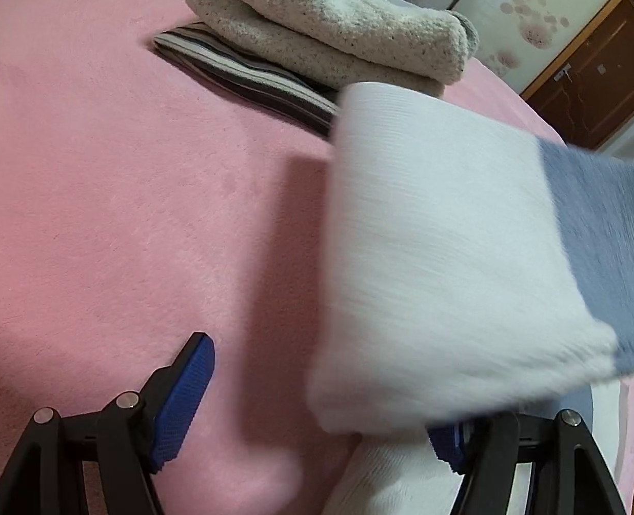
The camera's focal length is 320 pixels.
Quick one: depth of pixel (388, 123)? In mm, please. Use a full sentence.
From where the picture was taken, pixel (388, 123) is about 124 millimeters away.
Nearer to camera: pixel (279, 234), or pixel (274, 513)? Use a full sentence.
Pixel (279, 234) and pixel (274, 513) differ in depth, and the closer of them is pixel (274, 513).
What distance is pixel (280, 132) from the camera at? In mm, please. Use a full sentence.
The distance between the lens and pixel (280, 132) is 204 millimeters.
Camera-to-pixel (135, 265) range? In mm, please. Use a full sentence.
In this image, the depth of pixel (135, 265) is roughly 120 millimeters.
